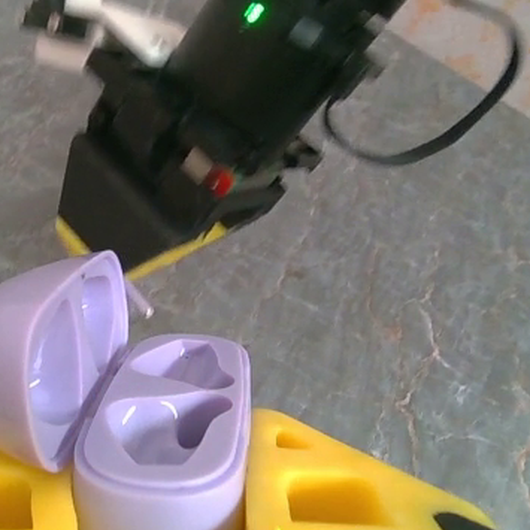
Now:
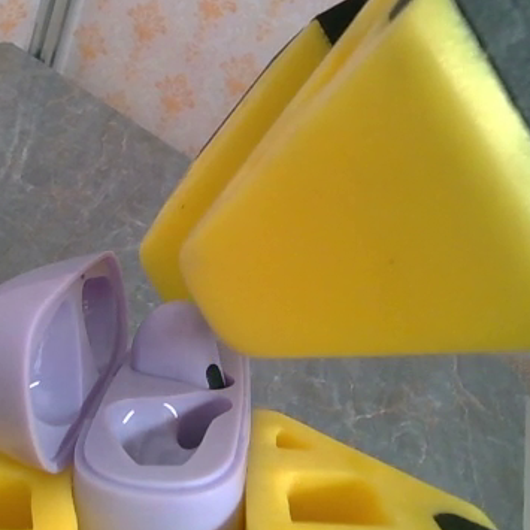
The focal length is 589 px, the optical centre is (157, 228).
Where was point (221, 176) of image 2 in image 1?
moved
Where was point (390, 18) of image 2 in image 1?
moved
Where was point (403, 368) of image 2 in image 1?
out of view
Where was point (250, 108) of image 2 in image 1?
moved
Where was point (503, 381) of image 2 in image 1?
out of view
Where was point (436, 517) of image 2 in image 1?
on the gripper
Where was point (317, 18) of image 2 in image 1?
moved
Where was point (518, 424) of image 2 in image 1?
out of view
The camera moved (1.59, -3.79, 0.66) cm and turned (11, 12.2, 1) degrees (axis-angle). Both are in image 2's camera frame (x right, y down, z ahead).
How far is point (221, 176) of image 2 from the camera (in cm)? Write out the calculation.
In image 1: it moved, so can't triangulate
Depth ≈ 11.1 cm
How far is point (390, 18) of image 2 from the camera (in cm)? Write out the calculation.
In image 1: it moved, so can't triangulate
Depth ≈ 5.2 cm
